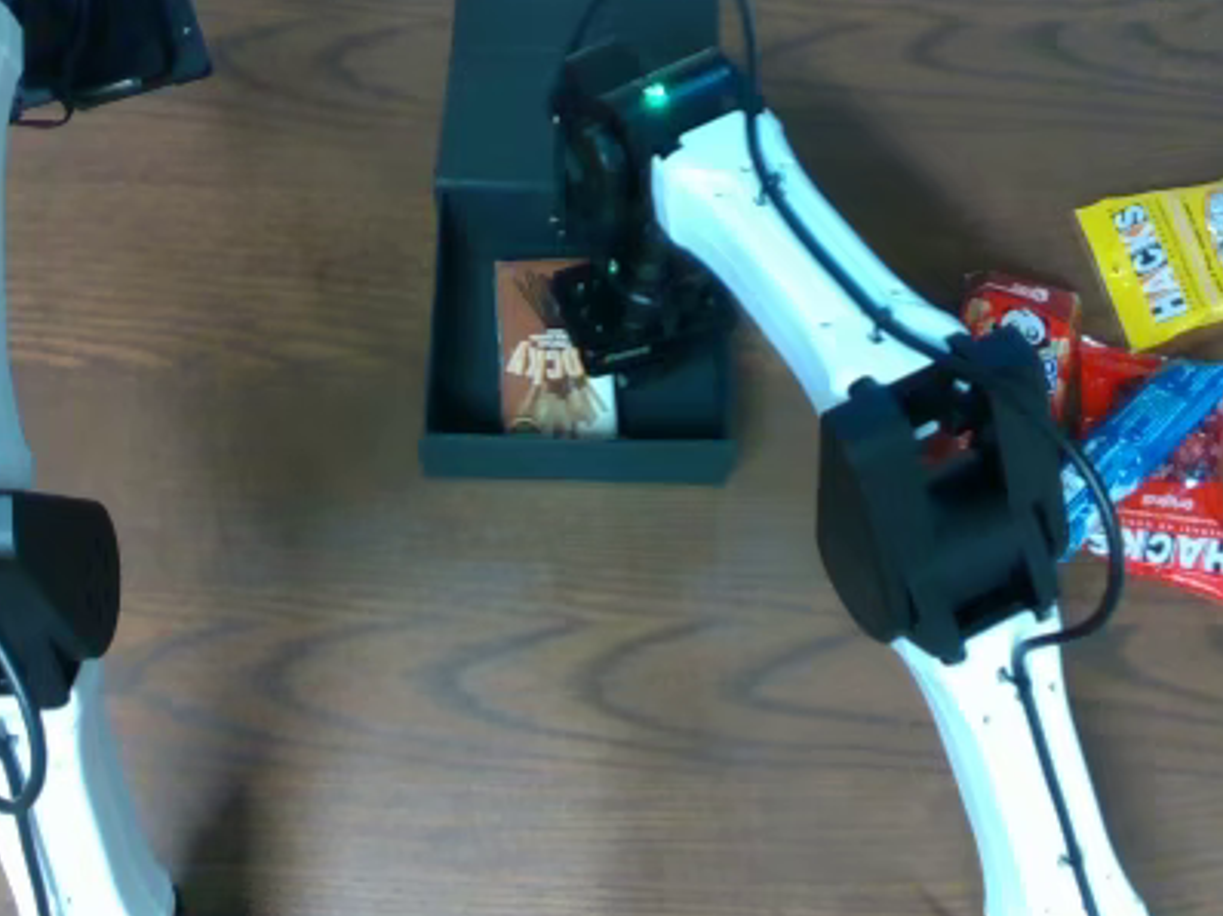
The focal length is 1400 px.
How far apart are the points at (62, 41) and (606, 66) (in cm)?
29.1
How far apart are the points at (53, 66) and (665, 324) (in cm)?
36.2
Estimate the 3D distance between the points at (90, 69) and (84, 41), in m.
0.03
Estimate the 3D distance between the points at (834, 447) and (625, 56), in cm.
30.9
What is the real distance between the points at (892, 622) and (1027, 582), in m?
0.06
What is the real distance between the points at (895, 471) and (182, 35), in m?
0.41
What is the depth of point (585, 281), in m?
0.85
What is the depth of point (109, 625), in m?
0.57
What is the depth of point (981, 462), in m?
0.62
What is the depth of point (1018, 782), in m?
0.64
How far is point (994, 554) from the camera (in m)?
0.60
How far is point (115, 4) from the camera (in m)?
0.67
